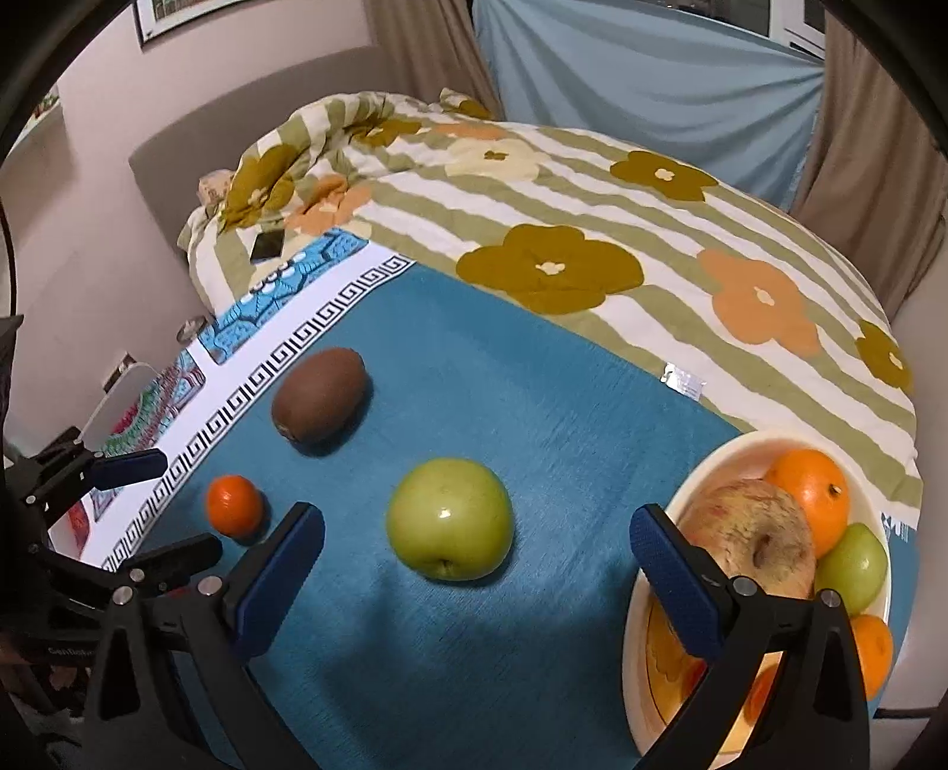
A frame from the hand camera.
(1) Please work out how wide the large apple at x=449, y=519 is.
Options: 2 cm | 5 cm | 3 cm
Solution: 5 cm
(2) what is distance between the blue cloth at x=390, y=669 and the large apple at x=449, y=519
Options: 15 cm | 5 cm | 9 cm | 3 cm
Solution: 9 cm
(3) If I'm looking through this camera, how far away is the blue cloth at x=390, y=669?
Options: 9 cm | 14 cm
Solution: 14 cm
